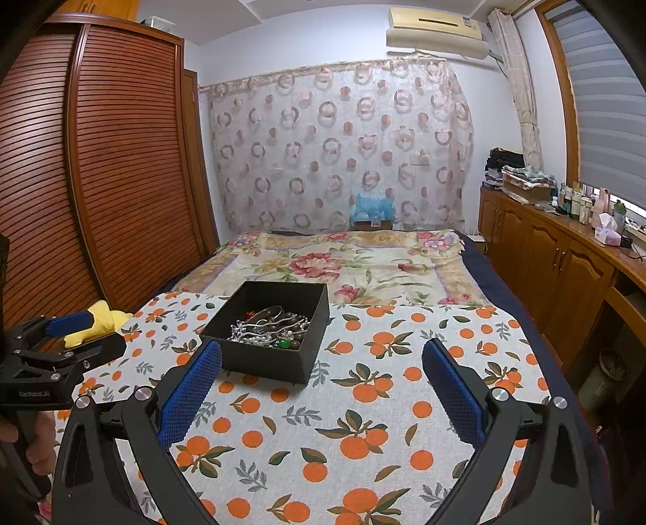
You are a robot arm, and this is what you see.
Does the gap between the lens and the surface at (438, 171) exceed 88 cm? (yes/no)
Yes
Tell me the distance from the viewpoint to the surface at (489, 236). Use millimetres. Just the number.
1717
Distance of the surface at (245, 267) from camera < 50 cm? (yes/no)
No
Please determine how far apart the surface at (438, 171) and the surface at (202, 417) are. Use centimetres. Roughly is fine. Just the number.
216
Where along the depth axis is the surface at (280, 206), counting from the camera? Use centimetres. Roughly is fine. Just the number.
218
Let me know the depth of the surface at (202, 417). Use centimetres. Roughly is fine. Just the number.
22
